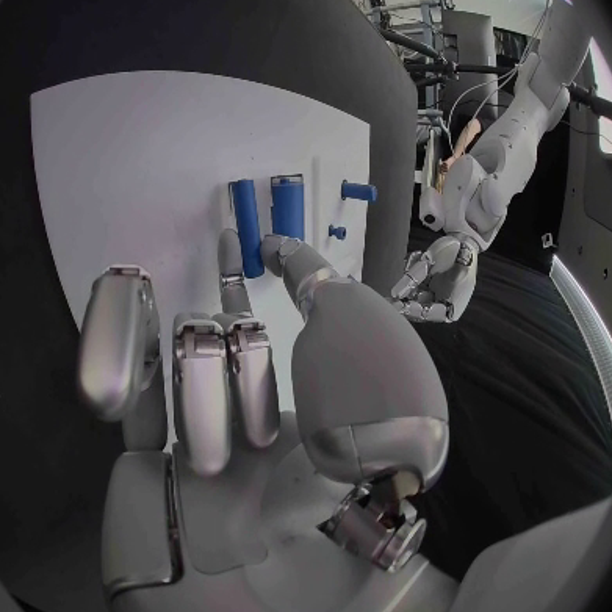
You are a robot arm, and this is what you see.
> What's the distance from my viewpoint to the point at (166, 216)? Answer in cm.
11.0 cm
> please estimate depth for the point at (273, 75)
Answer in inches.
5.5 in
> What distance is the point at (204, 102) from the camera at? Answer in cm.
10.4 cm
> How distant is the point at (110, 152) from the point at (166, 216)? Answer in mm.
48 mm
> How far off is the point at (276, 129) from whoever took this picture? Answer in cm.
15.7 cm
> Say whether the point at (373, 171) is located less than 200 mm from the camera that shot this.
No
